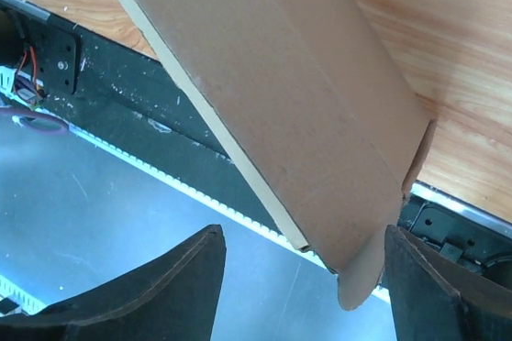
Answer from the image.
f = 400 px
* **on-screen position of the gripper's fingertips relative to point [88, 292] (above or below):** Above.
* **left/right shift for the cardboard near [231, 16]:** Left 2.5 cm.
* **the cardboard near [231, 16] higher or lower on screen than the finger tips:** Higher.
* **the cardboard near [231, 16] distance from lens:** 16.6 cm.
